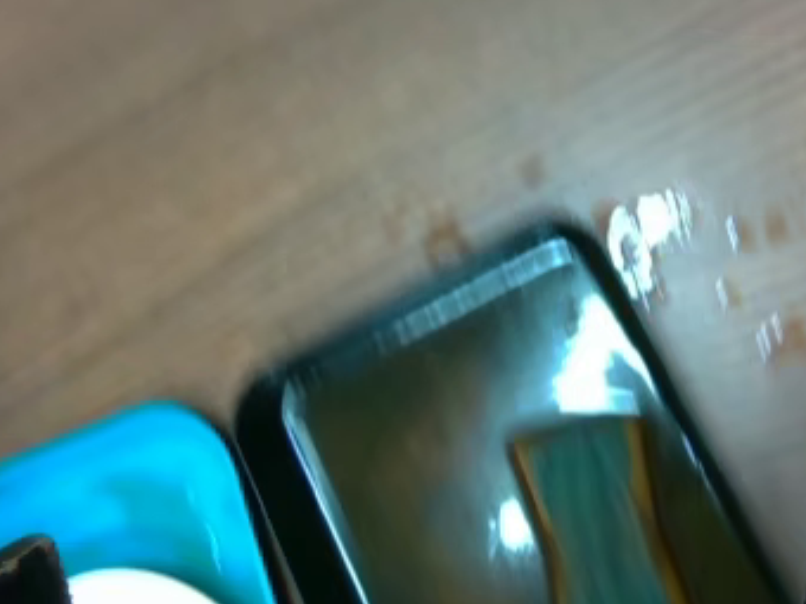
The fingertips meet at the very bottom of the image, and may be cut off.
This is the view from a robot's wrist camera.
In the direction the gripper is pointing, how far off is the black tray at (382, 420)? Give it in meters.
0.241
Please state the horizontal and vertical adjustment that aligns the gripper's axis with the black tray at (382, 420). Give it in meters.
left: 0.025, down: 0.137
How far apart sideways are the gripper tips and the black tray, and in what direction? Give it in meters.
left: 0.025
